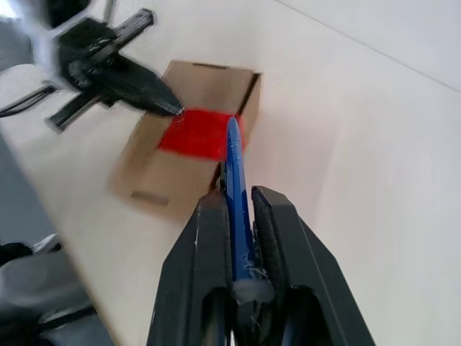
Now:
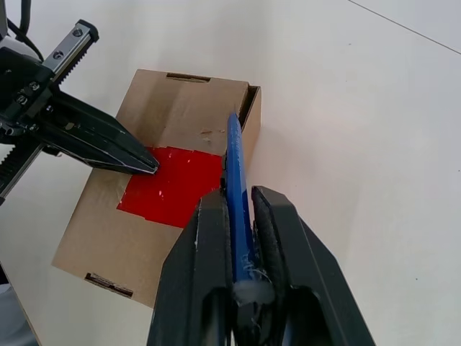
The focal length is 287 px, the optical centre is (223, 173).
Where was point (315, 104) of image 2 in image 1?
[302, 105]
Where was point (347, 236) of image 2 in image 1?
[324, 201]
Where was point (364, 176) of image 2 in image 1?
[339, 158]
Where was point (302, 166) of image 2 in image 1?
[291, 149]
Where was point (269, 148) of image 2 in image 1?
[265, 135]
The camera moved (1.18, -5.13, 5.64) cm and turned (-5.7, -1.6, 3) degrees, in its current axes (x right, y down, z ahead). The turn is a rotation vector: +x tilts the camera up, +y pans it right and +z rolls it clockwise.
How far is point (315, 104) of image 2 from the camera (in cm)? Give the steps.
In image 1: (302, 105)
Lens distortion: small
With the camera's turn undone = (302, 105) rotated by (5.7, 1.6, -3) degrees = (309, 69)
Shift in y = 69 - 104 = -35 px
Pixels from centre = 69 - 173 = -104 px
Depth = (focal length · move down - pixels from centre · move ahead) / shift = (287 · (-5.13) - (-104) · 5.64) / (-35) = (-1472.31 - (-586.56)) / (-35) = -885.75 / (-35) = 25.3 cm
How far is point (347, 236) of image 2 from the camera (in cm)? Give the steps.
In image 1: (324, 201)
Lens distortion: small
With the camera's turn undone = (324, 201) rotated by (5.7, 1.6, -3) degrees = (333, 167)
Shift in y = 167 - 236 = -69 px
Pixels from centre = 167 - 173 = -6 px
Depth = (focal length · move down - pixels from centre · move ahead) / shift = (287 · (-5.13) - (-6) · 5.64) / (-69) = (-1472.31 - (-33.84)) / (-69) = -1438.47 / (-69) = 20.8 cm
